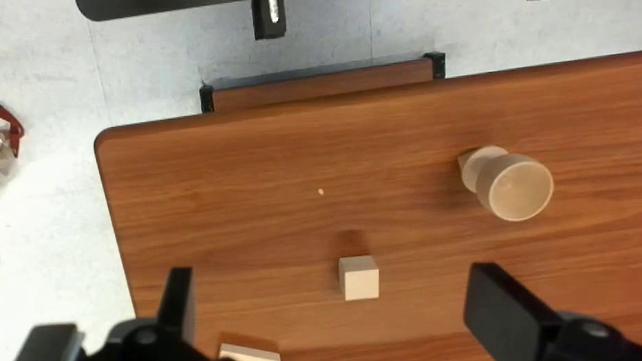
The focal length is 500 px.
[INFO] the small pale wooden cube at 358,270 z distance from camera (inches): 18
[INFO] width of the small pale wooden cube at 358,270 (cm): 4
